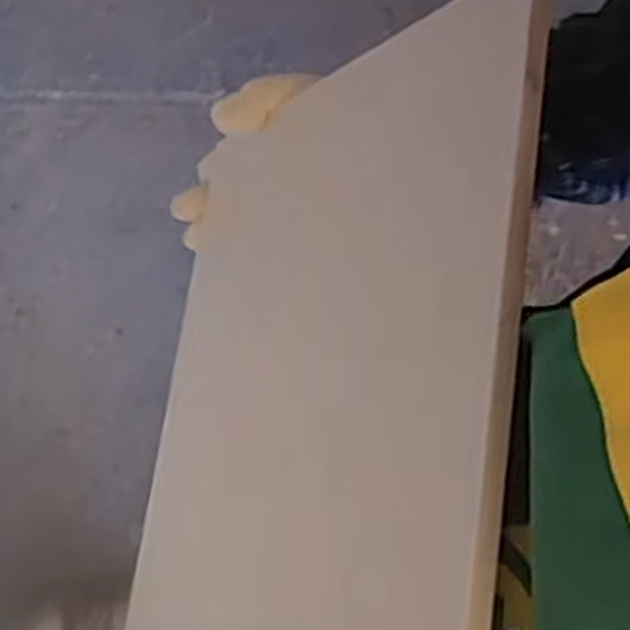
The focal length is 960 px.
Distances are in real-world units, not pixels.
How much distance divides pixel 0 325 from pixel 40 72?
0.415 metres

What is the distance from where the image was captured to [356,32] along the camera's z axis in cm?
159.7

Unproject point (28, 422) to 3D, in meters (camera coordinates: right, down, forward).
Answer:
(-0.365, 0.137, 1.212)

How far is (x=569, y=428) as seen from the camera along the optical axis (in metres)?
0.289

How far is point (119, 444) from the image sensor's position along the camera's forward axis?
4.029 feet

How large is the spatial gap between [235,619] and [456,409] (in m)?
0.168

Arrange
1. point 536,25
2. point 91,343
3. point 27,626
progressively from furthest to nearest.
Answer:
point 91,343 > point 27,626 > point 536,25

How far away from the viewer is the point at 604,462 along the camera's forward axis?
0.275 metres

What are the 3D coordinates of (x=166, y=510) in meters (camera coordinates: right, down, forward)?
(-0.086, 0.111, 0.559)

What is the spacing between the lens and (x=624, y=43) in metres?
0.448

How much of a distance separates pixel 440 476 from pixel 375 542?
5.1cm

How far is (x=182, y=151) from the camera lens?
1.458 metres

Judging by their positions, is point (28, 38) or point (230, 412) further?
point (28, 38)

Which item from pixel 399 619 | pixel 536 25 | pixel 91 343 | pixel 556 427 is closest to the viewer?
pixel 556 427

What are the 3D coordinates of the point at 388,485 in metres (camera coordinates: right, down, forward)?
(0.039, 0.093, 0.559)

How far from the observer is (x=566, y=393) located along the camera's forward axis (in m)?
0.289

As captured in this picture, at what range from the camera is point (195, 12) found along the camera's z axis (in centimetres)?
150.6

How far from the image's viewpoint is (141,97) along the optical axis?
57.84 inches

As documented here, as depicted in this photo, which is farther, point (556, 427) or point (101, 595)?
point (101, 595)

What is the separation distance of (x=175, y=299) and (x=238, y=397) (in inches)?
32.64

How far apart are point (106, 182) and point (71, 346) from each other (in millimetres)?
269

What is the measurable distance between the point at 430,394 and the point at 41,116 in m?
1.064
